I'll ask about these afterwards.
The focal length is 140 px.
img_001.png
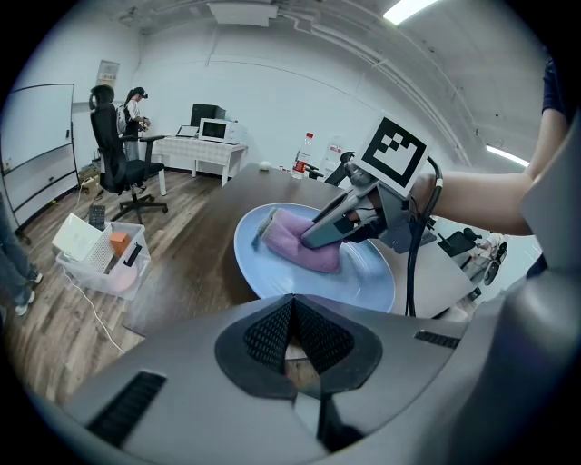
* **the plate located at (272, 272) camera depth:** 16.7 centimeters.
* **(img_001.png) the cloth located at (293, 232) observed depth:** 19.9 centimeters.
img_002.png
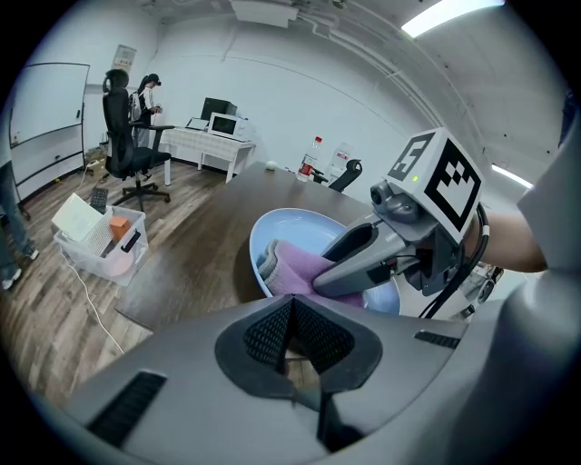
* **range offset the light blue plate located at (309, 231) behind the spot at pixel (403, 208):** 18.8 centimeters.
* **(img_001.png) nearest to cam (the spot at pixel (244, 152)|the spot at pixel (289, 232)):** The spot at pixel (289, 232).
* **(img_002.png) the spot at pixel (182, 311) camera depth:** 9.6 centimeters.
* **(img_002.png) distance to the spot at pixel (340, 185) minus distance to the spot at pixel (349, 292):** 152.1 centimeters.
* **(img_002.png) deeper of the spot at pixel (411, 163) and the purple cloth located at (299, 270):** The purple cloth located at (299, 270).
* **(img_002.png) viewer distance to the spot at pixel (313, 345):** 7.3 centimeters.
